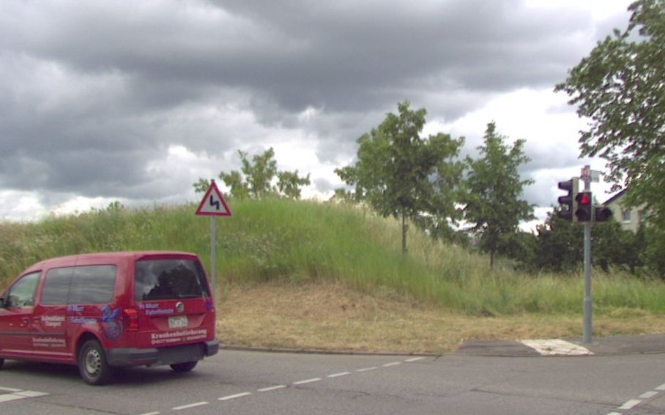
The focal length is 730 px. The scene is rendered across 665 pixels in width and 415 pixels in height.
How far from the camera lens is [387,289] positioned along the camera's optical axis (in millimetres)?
18583

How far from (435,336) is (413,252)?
6358 mm

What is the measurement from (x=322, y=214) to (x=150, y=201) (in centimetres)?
679

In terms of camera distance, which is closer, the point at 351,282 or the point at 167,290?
the point at 167,290

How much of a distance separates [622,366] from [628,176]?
21.9 meters

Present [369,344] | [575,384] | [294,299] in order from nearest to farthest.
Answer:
[575,384]
[369,344]
[294,299]

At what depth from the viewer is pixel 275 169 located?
146 feet

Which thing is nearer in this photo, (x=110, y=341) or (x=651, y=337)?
(x=110, y=341)

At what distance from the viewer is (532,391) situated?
8.60m

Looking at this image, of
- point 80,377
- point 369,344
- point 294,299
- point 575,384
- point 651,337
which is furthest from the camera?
point 294,299

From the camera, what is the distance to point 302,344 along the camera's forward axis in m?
13.4

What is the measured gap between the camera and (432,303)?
18703 mm

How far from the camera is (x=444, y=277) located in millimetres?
21504

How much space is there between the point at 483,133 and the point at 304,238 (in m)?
8.77

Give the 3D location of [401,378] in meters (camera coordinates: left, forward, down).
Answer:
(-0.94, 9.69, 2.24)

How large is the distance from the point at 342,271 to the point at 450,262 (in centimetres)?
568

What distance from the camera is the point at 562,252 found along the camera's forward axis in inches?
1952

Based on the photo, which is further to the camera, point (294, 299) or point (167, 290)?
point (294, 299)

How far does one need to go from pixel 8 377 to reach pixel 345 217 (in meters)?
13.8

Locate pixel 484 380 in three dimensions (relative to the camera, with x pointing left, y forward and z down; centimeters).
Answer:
(-205, 966, 227)

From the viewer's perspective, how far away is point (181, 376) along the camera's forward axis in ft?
34.2

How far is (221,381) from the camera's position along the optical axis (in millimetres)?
9738

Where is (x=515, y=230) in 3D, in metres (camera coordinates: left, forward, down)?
(-6.27, 24.97, 0.79)
